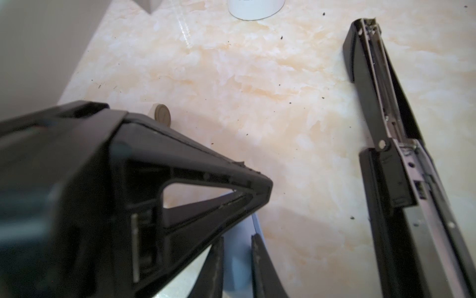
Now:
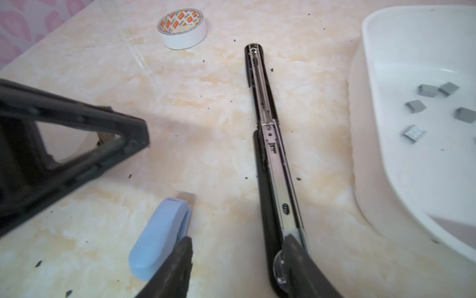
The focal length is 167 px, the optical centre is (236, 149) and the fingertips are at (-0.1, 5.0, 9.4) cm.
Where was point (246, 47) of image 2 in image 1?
[354, 24]
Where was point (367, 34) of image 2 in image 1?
out of view
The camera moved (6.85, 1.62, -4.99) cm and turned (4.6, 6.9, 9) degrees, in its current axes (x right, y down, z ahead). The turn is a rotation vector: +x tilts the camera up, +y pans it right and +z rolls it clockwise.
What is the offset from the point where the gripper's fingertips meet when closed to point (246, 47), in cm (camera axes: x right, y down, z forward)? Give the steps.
Match in image 1: (354, 24)
Lens distortion: small
With the camera's turn undone = (354, 24) rotated by (-4.6, -6.9, -9) degrees = (304, 38)
Disparity in x = 304 - 246 = 58 px
Pixels from centre = 304 - 236 = 68 px
Depth = (focal length * move right - pixels from centre * move ahead) / disparity = (167 * 6.85 - 68 * (-4.99)) / 58 = (1143.95 - (-339.32)) / 58 = 1483.27 / 58 = 25.6 cm
Right of the camera ~ 1.5 cm
Down from the camera ~ -14.6 cm
Offset = (right, down, depth) - fingertips = (1.5, -14.6, 25.6) - (-0.1, 5.0, 9.4) = (1.6, -19.6, 16.2) cm
Between the fingers? no
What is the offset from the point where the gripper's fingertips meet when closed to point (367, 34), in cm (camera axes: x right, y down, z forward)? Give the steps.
Match in image 1: out of view, so can't triangulate
Estimated depth ~ 17.2 cm
Right of the camera ~ 13.5 cm
Down from the camera ~ -11.1 cm
Offset = (right, down, depth) - fingertips = (13.5, -11.1, 17.2) - (-0.1, 5.0, 9.4) = (13.6, -16.1, 7.8) cm
Between the fingers? no
